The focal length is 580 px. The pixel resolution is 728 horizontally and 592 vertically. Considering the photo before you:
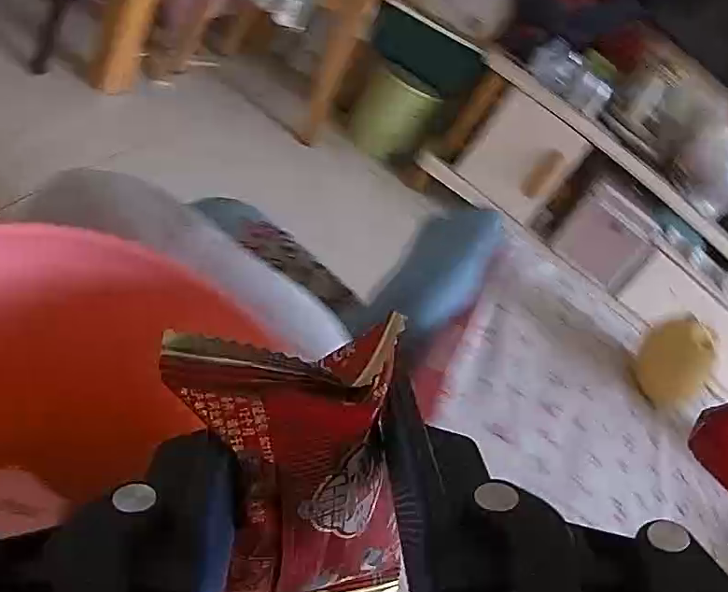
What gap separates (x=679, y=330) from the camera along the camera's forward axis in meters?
0.448

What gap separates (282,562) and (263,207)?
1.132 meters

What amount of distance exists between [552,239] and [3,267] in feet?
4.620

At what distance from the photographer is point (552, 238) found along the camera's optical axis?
144.5 cm

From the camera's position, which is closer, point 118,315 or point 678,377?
point 118,315

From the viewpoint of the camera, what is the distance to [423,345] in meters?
0.382

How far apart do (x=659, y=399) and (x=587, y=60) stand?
1.197m

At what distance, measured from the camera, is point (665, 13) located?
1.296 metres

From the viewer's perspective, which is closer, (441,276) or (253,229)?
(441,276)

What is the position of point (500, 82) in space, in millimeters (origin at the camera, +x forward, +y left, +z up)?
(1348, -353, 530)

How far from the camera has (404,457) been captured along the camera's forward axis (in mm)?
96

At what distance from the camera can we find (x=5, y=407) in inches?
9.14

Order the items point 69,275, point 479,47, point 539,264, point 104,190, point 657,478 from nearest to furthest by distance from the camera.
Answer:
point 69,275 < point 104,190 < point 657,478 < point 539,264 < point 479,47

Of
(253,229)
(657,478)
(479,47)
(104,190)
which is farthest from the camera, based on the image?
(479,47)

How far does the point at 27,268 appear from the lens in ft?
0.669

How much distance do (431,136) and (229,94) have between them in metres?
0.569

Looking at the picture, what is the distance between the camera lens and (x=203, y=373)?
0.099 metres

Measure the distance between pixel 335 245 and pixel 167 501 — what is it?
45.29 inches

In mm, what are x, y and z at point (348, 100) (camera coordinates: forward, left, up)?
(1619, 41, 574)

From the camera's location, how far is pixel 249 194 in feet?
3.923

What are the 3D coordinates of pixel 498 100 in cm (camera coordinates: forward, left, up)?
(137.8, -35.2, 49.2)

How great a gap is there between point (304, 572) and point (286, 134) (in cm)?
143.7

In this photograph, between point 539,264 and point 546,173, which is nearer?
point 539,264
